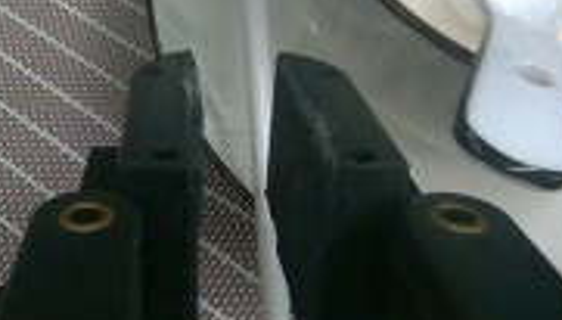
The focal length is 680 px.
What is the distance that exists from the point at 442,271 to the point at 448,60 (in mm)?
63

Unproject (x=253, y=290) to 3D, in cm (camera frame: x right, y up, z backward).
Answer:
(-0.8, -3.2, -17.3)

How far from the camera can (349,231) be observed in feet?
0.271

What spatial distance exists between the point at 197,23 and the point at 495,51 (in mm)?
86

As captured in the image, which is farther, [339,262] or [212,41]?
[212,41]

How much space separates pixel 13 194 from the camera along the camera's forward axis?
0.171 m

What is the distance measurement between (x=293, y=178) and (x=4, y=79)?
0.125 meters

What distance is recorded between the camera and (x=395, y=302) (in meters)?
0.081

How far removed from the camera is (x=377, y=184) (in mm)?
81

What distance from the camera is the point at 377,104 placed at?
15.6cm

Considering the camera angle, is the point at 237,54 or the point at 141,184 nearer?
the point at 141,184

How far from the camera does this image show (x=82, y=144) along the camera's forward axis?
18.1cm

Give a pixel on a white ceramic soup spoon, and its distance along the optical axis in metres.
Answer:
(504, 29), 0.124 metres

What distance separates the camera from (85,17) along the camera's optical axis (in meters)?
0.199

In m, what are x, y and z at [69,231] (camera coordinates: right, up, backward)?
(-0.022, -0.008, -0.069)

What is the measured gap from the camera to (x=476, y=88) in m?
0.107

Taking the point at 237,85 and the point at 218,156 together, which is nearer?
the point at 218,156

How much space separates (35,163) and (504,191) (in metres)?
0.124
